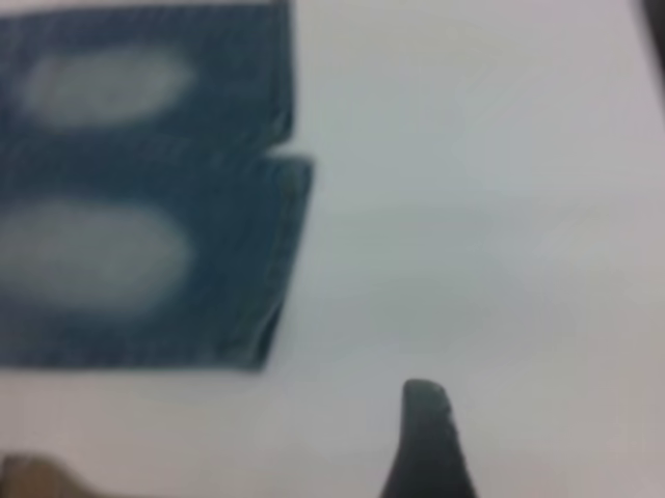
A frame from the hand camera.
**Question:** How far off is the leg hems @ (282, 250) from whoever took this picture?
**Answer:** Around 0.452 m

